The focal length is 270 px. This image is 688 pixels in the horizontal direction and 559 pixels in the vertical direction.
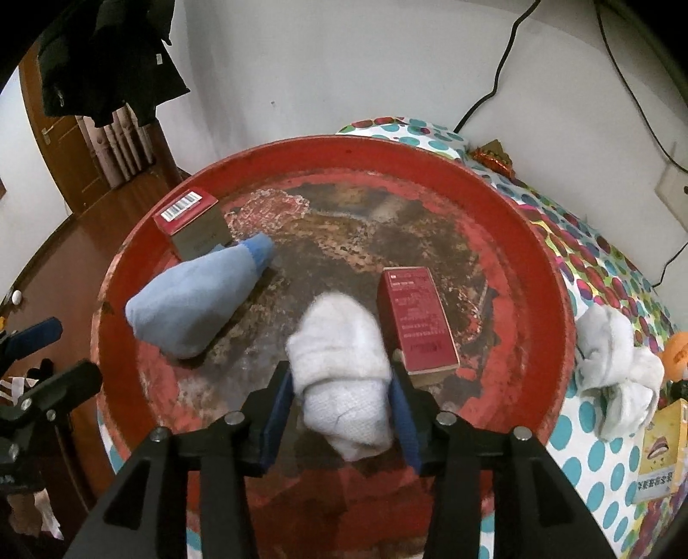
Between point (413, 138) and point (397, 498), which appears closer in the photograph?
point (397, 498)

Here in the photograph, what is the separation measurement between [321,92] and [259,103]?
238 mm

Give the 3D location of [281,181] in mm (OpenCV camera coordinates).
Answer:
(-60, -120, 252)

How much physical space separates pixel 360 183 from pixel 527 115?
24.9cm

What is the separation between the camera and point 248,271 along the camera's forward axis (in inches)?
5.87

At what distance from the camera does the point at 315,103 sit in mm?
430

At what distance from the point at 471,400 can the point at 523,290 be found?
9.7 centimetres

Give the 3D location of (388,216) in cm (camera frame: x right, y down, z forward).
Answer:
(4.2, -6.9, 21.7)

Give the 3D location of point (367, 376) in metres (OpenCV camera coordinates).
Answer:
(0.011, 0.032, 0.103)

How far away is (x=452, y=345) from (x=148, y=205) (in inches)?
76.52

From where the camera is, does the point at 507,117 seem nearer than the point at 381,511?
No

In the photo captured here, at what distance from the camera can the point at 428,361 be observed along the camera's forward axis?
11.4 cm

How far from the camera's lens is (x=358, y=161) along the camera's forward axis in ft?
0.830

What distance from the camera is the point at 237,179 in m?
0.235

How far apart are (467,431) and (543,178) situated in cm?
35.8

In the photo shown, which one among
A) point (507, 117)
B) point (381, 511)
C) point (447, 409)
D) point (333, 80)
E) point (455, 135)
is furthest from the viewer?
point (333, 80)

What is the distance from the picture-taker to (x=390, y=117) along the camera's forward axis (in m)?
0.304

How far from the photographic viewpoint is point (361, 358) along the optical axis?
0.108 m

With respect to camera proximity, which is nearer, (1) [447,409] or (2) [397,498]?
(2) [397,498]

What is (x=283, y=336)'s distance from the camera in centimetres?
15.5

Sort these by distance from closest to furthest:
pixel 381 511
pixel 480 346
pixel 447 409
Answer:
pixel 381 511 < pixel 447 409 < pixel 480 346

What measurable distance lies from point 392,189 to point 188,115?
3.770 feet

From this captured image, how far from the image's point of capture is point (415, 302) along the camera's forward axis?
0.436 feet
